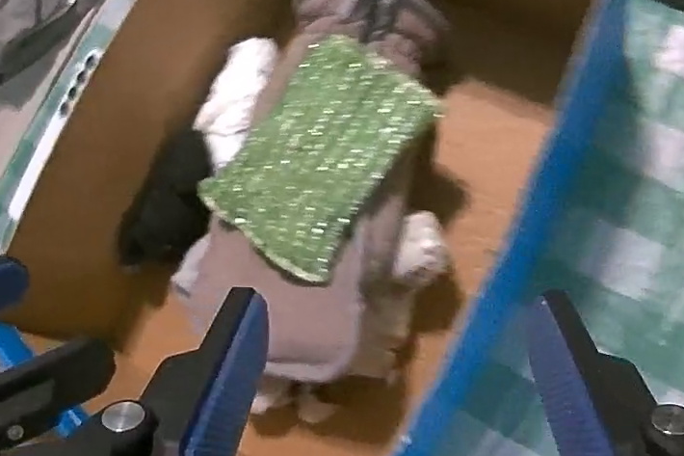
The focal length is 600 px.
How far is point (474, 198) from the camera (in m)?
0.31
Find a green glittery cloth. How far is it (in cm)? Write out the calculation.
Location: (310, 164)
Endpoints: (255, 246), (382, 59)
Size in pixels = sqrt((382 - 255)^2 + (246 - 59)^2) = 226 px
Physical size: about 10.5 cm
Distance from the camera = focal length * physical size / size in pixels = 600 * 10.5 / 226 = 27.9 cm
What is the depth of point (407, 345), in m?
0.30
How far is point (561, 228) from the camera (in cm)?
29.4
